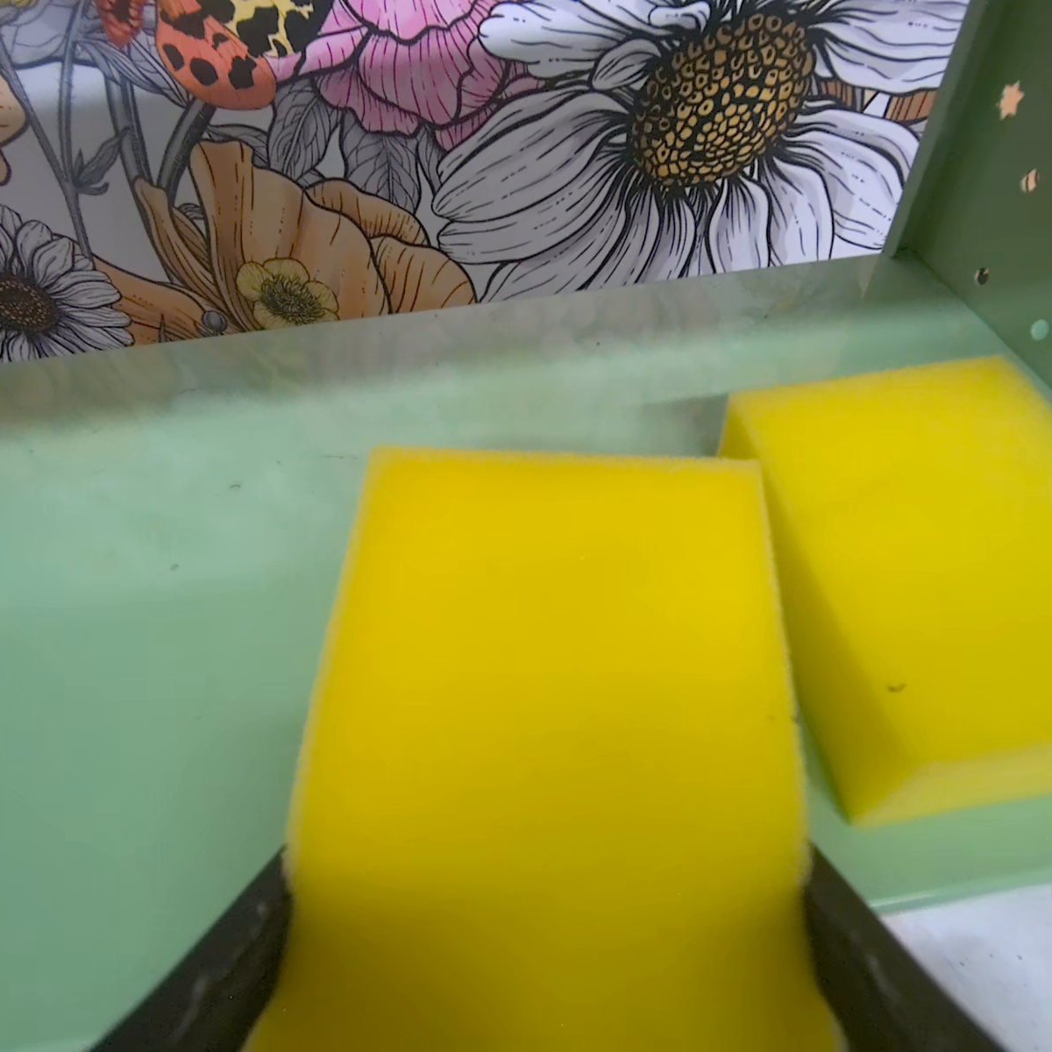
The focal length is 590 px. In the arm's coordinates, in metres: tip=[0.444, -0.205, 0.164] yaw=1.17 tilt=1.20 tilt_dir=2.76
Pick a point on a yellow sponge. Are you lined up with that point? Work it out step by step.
Yellow sponge: at (1022, 644)
Spot straight below the gripper: (548, 881)
Error right in the image ≈ 0.083 m
Error up in the image ≈ 0.025 m
Image right, in the arm's axes = (cos(yaw), sin(yaw)) = (cos(1.17), sin(1.17)) = (0.390, 0.921)
Image up, in the arm's axes = (-sin(yaw), cos(yaw)) = (-0.921, 0.390)
Move = error right × image right + error up × image up = 0.083 × (0.390, 0.921) + 0.025 × (-0.921, 0.390) = (0.009, 0.086) m
New position = tip + move = (0.444, -0.205) + (0.009, 0.086) = (0.453, -0.119) m
Length of the move = √(0.009² + 0.086²) = 0.086 m
Lined up (within 0.02 m)? 0.086 ≥ 0.02, so no
